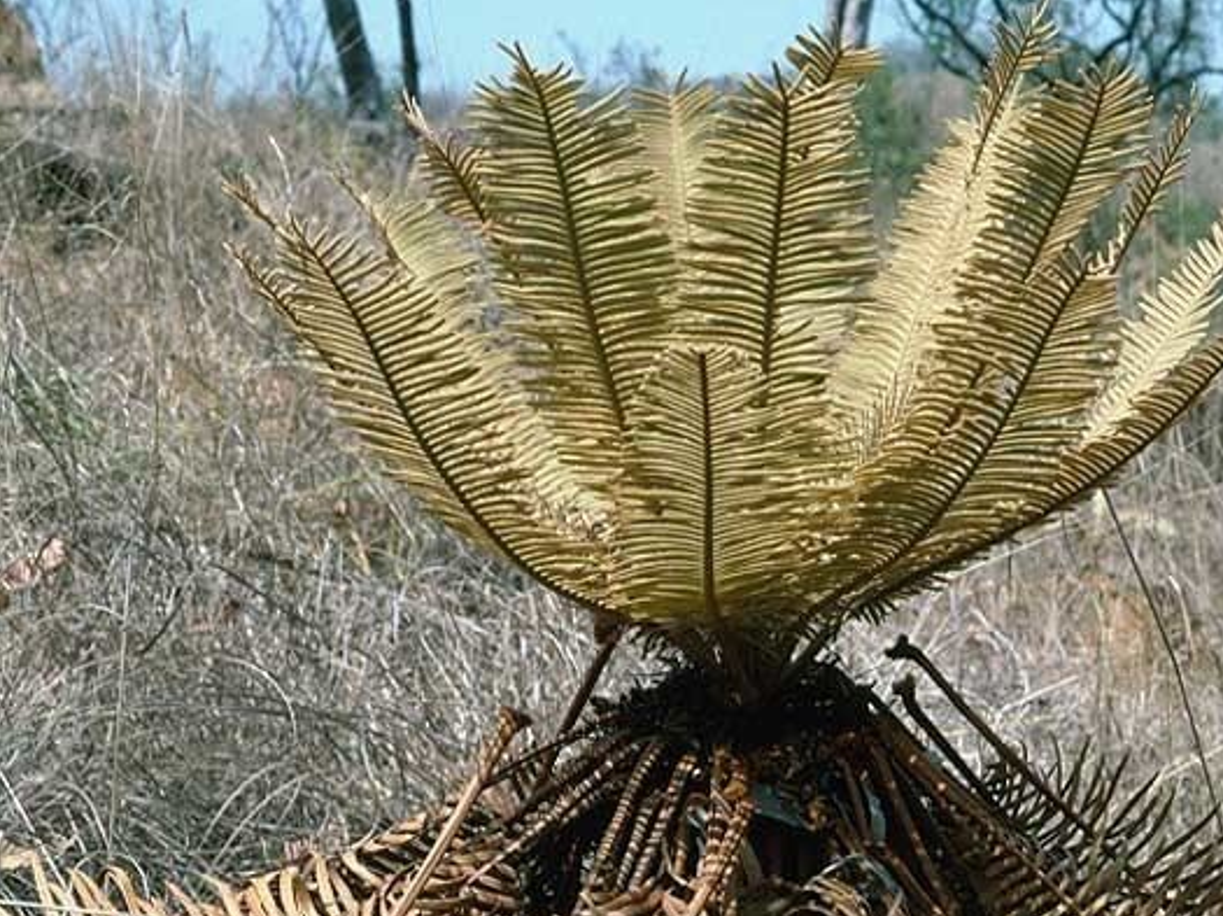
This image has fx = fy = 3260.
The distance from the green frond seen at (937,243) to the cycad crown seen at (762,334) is 39 cm.
